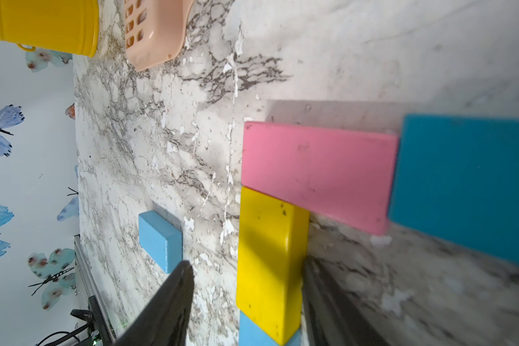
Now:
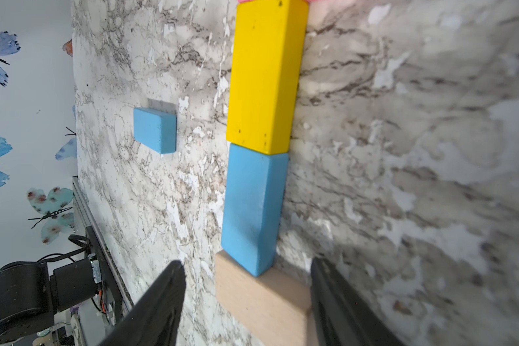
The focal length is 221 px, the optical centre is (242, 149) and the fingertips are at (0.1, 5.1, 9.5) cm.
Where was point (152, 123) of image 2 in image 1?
[158, 241]
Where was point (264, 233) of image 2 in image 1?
out of view
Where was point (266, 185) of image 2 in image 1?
out of view
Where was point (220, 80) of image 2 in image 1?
[225, 221]
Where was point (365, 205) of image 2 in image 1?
out of view
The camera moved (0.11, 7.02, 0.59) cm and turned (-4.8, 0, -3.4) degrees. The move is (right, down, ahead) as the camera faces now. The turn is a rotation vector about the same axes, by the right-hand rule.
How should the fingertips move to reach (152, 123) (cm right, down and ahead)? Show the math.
Match in image 1: (158, 241)
Lens distortion: small, but non-square pixels can throw off triangulation
Depth ≈ 17.9 cm
Right of the camera ≈ -7.3 cm
Down from the camera ≈ -1.9 cm
Offset = (right, down, depth) - fingertips = (-7.3, -1.9, 17.9) - (0.1, 5.1, 9.5) = (-7.4, -7.0, 8.4) cm
Is that point where the fingertips would close? no
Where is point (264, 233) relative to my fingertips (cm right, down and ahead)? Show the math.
Match in image 1: out of view, so can't triangulate
Depth ≈ 10.5 cm
Right of the camera ≈ 1.0 cm
Down from the camera ≈ 3.8 cm
Offset = (right, down, depth) - fingertips = (1.0, 3.8, 10.5) - (0.1, 5.1, 9.5) = (0.9, -1.3, 1.0) cm
Is that point where the fingertips would close? maybe
